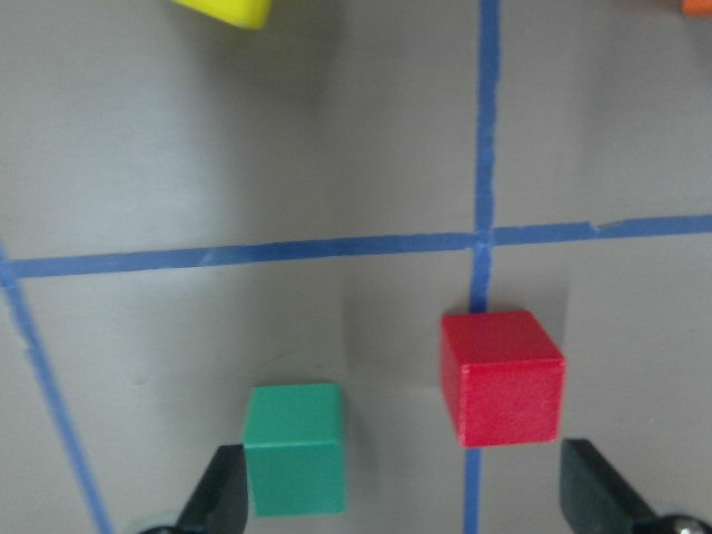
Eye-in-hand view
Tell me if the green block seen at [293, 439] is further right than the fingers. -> no
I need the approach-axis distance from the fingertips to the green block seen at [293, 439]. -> Around 8.6 cm forward.
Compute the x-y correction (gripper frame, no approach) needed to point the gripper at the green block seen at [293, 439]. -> Go 4.5 cm left and 3.5 cm down.
